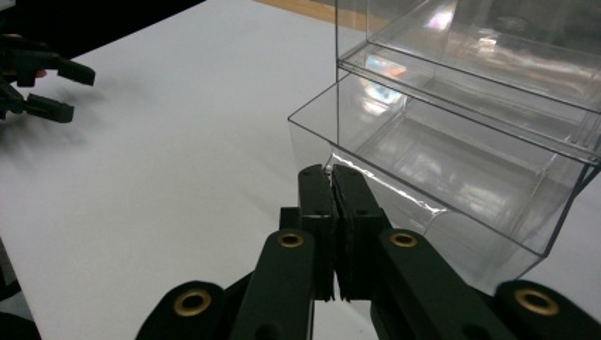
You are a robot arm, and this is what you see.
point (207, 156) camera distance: 32.5 centimeters.
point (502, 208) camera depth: 25.1 centimeters.
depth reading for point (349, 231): 7.7 centimeters.
